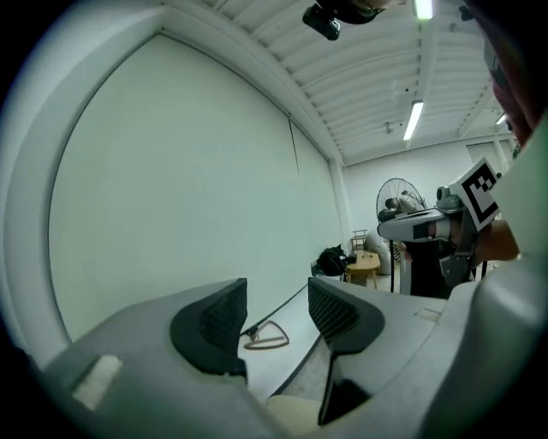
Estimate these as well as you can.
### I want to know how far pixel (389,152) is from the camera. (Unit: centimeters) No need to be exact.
256 cm or so.

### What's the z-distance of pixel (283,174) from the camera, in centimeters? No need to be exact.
115 cm from the camera.

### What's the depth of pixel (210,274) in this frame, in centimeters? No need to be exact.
About 53 cm from the camera.

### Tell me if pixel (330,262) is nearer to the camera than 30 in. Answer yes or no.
No.

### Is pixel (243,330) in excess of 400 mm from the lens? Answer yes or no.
Yes.

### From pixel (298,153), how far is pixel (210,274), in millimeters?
1548 mm

